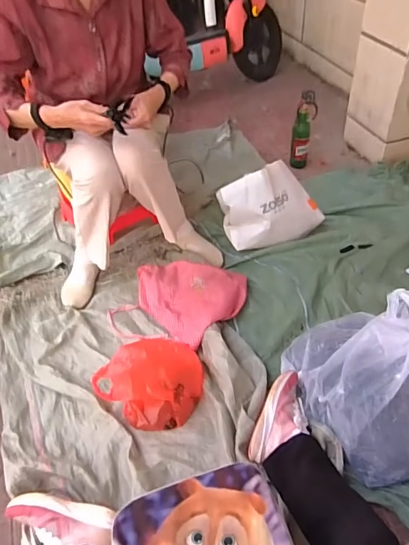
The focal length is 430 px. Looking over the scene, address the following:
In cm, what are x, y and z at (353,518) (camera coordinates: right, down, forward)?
(22.2, 36.8, 59.3)

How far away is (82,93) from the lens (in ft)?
4.186

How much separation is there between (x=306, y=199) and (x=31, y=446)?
42.52 inches

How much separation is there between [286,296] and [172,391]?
490mm

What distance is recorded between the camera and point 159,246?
1.528 meters

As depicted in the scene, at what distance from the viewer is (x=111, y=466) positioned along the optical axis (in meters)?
0.983

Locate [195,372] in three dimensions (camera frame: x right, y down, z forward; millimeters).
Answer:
(-21, 258, 1089)

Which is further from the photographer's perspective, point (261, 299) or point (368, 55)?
point (368, 55)

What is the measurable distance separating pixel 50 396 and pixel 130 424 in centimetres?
25.3

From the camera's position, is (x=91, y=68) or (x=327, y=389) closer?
(x=327, y=389)

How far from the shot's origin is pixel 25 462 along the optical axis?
3.136 feet

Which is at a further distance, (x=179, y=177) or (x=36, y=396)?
(x=179, y=177)

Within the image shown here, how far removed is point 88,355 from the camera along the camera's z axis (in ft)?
4.123

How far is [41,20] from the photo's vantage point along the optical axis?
1172 mm

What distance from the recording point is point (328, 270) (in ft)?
4.435

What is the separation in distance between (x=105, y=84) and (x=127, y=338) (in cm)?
70.0

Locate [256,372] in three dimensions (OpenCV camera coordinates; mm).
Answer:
(136, 261, 1091)

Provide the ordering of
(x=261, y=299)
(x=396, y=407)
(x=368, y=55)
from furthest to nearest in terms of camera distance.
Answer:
(x=368, y=55)
(x=261, y=299)
(x=396, y=407)

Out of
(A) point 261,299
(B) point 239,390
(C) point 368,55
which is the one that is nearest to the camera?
(B) point 239,390

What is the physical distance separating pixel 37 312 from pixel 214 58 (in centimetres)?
169.8

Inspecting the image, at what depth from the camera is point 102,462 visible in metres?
0.993

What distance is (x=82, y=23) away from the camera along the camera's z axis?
1200 millimetres

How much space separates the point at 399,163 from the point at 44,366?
1443 mm
